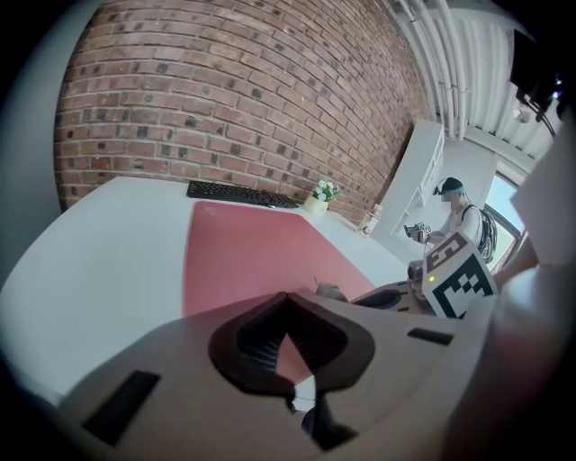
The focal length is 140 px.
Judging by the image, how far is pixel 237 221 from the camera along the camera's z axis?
1.125ft

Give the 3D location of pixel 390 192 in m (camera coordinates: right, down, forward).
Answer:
(0.993, -0.341, 1.082)

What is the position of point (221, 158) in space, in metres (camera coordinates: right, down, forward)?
(-0.251, -0.275, 0.469)

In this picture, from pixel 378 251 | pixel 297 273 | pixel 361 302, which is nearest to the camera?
pixel 361 302

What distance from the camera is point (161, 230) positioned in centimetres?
20.6

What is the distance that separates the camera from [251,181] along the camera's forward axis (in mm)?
582

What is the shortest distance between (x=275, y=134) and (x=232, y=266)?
1.815 feet

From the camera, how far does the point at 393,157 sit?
993mm

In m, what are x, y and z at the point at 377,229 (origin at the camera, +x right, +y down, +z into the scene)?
(0.894, 0.011, 1.175)

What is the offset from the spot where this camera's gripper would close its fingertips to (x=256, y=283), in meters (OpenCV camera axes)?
(-0.054, 0.034, 0.093)

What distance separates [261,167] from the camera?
1.858 ft

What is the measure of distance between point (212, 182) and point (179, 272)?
1.475 feet

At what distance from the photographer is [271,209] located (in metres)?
0.507

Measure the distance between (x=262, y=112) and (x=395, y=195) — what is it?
127.6 cm

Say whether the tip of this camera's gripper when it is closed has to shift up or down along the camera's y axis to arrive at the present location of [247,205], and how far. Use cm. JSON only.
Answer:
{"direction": "up", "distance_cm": 13.0}

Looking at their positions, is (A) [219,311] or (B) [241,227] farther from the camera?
(B) [241,227]

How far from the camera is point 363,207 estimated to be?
1.176 m

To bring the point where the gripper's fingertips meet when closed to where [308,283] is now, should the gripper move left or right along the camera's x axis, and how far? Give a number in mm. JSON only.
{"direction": "right", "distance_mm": 34}

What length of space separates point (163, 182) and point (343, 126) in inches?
35.24

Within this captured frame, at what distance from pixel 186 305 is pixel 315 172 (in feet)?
2.516

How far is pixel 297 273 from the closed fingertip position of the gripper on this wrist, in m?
0.152

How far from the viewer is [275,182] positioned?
2.109 ft

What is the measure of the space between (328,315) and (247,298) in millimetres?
145

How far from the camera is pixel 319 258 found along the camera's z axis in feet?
1.081

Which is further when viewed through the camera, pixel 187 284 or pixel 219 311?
pixel 187 284

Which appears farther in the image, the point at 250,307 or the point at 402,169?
the point at 402,169

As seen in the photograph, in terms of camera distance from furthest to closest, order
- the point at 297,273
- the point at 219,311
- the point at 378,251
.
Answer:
the point at 378,251
the point at 297,273
the point at 219,311
